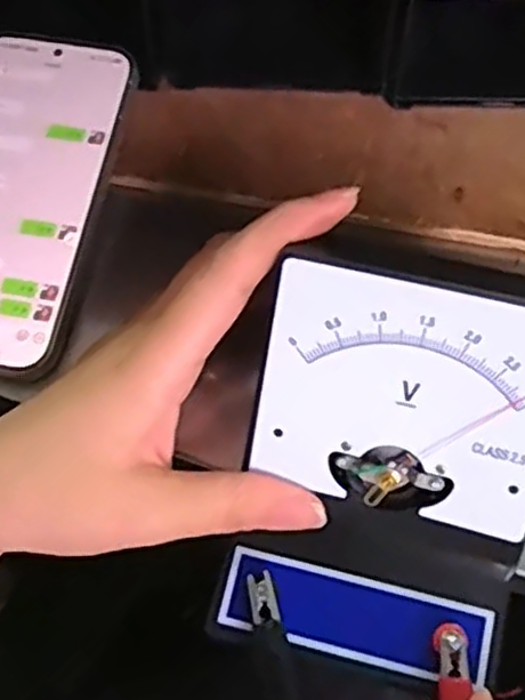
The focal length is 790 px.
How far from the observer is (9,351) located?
31.0cm

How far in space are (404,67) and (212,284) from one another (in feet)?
0.747

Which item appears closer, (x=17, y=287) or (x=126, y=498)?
(x=126, y=498)

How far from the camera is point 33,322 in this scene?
0.314m

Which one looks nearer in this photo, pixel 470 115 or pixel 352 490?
pixel 352 490

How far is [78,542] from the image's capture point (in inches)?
10.25

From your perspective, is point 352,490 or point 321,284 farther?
point 352,490

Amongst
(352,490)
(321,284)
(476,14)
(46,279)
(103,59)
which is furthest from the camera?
(476,14)

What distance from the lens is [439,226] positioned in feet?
1.095

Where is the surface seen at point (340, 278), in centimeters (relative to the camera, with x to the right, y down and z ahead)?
(2.3, -2.2, 23.5)

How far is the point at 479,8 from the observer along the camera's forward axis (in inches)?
15.37

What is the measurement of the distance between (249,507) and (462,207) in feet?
0.540

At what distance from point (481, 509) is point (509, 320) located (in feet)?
0.214

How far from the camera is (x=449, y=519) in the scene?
0.260m

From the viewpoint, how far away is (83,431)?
24.8cm

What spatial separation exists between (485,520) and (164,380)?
0.112 meters

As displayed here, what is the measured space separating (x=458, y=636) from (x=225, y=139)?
0.745 feet

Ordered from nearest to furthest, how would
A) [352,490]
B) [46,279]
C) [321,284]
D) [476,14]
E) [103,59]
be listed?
[321,284]
[352,490]
[46,279]
[103,59]
[476,14]

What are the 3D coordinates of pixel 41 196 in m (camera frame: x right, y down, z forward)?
(-0.093, -0.065, 0.332)

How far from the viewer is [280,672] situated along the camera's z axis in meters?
0.442

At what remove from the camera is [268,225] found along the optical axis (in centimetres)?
23.8

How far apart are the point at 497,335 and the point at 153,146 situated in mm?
190

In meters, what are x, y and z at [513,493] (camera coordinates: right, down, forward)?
(0.079, 0.045, 0.250)
